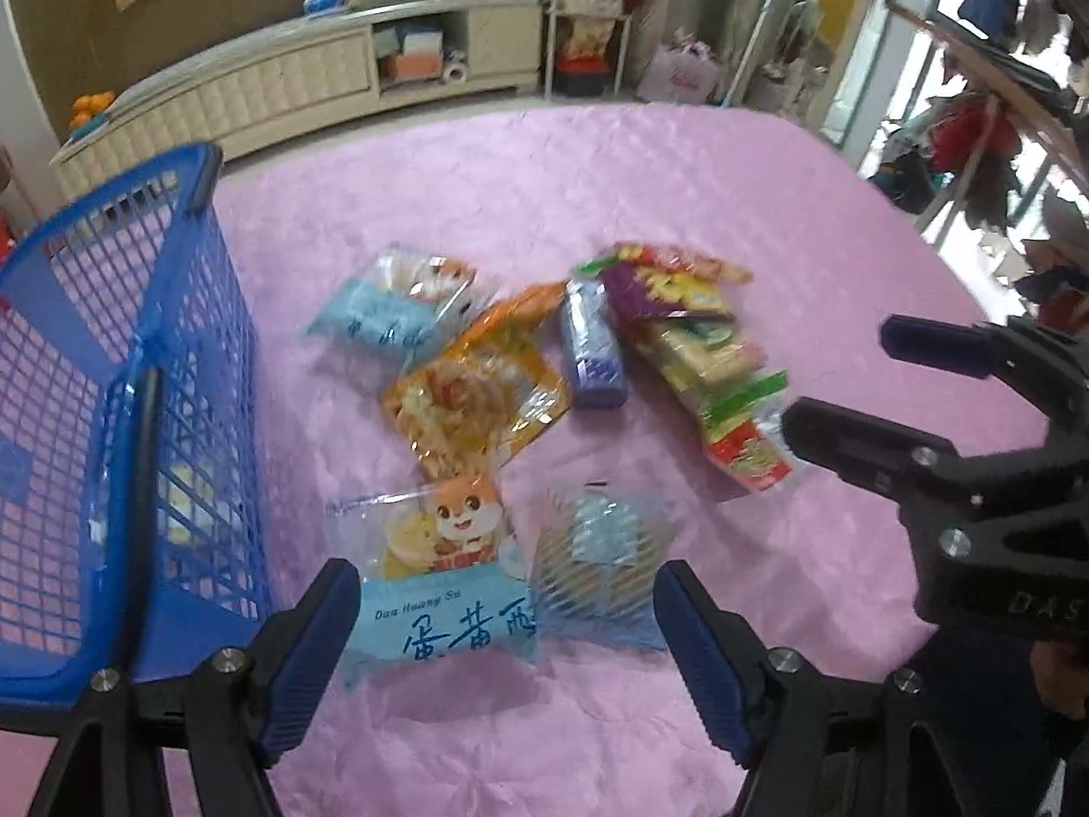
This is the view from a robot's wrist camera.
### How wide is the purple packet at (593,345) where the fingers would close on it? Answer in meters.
0.029 meters or so.

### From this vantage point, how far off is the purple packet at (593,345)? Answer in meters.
Looks like 0.229 meters.

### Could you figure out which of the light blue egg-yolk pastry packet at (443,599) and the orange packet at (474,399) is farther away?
That's the orange packet.

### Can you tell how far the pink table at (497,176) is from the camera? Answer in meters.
Around 0.339 meters.

